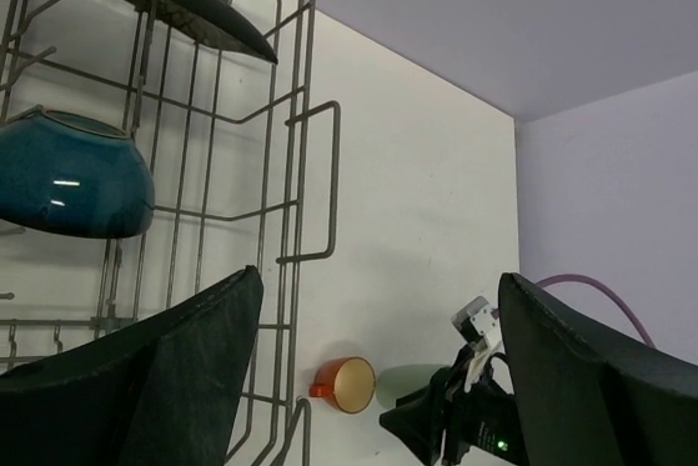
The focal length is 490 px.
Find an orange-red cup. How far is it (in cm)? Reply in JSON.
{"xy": [344, 384], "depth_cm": 56.5}
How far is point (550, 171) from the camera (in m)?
1.01
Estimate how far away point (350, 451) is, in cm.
62.5
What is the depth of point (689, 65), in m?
0.82
